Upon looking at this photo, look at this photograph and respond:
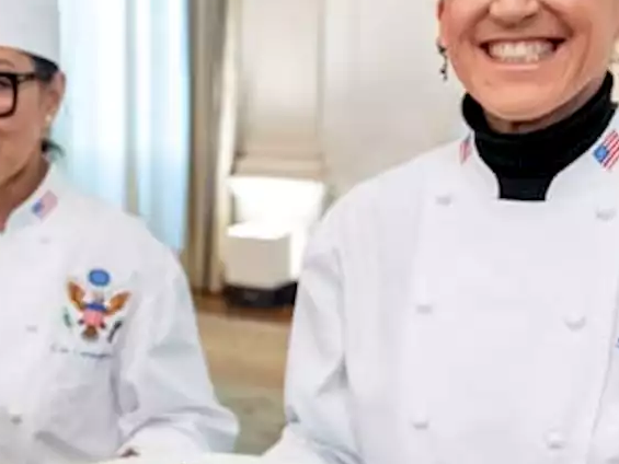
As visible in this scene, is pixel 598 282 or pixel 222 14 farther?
pixel 222 14

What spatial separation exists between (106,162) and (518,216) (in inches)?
198

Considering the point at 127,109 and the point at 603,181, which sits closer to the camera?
the point at 603,181

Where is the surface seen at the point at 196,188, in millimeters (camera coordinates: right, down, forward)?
(-572, -218, 5605)

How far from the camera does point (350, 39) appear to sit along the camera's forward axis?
527 centimetres

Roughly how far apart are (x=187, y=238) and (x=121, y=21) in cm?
119

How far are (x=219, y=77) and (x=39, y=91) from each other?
4.20m

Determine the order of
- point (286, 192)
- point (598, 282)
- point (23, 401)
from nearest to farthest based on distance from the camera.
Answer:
point (598, 282)
point (23, 401)
point (286, 192)

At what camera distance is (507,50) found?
36.6 inches

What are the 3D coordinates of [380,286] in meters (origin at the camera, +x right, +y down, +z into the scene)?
(0.07, 0.05, 1.06)

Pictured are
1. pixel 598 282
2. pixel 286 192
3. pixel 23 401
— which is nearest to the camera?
pixel 598 282

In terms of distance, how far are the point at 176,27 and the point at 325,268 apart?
4.73m

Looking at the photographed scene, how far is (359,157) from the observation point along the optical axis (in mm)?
5310

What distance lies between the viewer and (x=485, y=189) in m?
1.04

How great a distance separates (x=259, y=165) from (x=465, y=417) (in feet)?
14.6

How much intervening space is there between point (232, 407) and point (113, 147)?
2.31 meters

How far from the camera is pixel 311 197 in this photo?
17.3 ft

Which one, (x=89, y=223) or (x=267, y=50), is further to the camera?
(x=267, y=50)

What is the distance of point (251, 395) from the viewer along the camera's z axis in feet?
13.5

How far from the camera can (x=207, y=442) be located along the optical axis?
1.30 metres

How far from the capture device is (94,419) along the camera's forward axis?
1.32 m

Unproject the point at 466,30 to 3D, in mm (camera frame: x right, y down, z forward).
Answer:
(129, -167, 945)

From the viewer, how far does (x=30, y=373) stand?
4.26 feet
